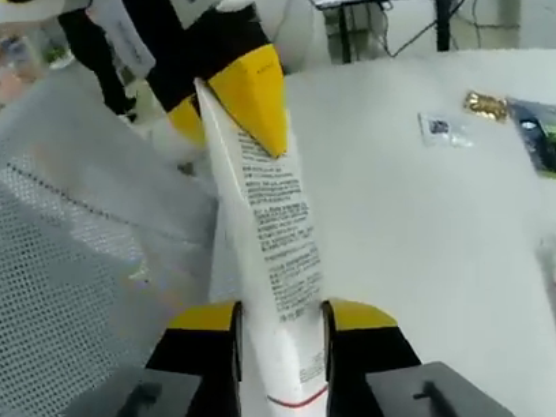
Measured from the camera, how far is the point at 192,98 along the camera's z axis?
11.8cm

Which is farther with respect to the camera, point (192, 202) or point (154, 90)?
point (192, 202)

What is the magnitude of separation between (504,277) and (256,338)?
0.614 feet

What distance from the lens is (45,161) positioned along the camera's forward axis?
151mm

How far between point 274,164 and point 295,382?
0.318 ft

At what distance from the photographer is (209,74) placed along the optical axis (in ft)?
0.34

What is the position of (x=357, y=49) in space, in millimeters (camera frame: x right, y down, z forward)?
(504, -990, 1576)

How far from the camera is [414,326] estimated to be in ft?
0.55

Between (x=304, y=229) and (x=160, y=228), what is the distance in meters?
0.15

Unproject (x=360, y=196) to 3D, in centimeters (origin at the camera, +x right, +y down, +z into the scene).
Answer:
(7.4, -1.0, 25.2)

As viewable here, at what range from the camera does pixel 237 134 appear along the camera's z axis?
0.386ft

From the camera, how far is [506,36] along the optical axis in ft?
6.30

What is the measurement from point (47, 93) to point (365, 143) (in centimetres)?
31.1

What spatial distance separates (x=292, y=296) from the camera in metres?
0.12

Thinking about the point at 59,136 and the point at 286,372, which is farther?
the point at 59,136

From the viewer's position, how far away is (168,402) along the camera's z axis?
0.171ft

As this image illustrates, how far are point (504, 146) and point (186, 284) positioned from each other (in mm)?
351

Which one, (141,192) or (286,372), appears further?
(141,192)

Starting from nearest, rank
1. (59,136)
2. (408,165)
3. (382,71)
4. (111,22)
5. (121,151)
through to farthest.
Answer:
(111,22), (59,136), (121,151), (408,165), (382,71)

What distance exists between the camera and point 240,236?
0.11 meters

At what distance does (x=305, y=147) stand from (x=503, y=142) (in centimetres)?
23.4

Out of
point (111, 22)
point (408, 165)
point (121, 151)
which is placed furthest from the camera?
point (408, 165)

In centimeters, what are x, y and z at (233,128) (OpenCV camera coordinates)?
(-1.9, -3.3, 11.7)
